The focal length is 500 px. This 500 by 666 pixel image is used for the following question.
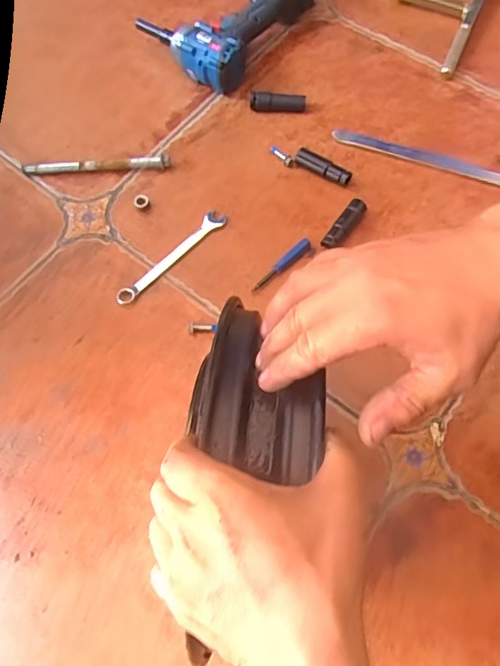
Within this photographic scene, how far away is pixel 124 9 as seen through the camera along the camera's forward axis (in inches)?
30.22

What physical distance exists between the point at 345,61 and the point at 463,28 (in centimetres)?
17.4

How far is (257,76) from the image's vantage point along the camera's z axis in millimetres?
718

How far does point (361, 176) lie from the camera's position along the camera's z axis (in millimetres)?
651

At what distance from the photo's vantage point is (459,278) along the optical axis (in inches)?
9.59

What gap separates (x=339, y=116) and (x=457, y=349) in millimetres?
539

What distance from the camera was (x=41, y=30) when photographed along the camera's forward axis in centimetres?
75.2

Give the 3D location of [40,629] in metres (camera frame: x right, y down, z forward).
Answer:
(-0.201, 0.284, 0.476)

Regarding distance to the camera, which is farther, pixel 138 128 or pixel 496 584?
pixel 138 128

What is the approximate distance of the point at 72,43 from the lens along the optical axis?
2.446 feet

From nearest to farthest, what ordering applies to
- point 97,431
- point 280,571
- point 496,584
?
1. point 280,571
2. point 496,584
3. point 97,431

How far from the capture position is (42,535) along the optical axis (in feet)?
1.66

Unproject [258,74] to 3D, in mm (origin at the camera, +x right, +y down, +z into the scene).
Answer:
(13, -374, 720)

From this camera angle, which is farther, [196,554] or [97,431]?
[97,431]

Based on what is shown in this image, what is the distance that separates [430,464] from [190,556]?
0.36 metres

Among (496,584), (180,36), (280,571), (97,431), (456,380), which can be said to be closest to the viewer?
(280,571)

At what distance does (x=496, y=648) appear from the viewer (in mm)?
459

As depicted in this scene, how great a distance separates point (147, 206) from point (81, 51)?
0.978 ft

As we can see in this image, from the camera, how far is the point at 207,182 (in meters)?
0.66

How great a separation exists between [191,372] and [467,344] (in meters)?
0.37

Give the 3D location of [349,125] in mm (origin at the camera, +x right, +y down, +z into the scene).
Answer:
(138, -288, 688)

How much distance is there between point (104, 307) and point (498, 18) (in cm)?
70.3
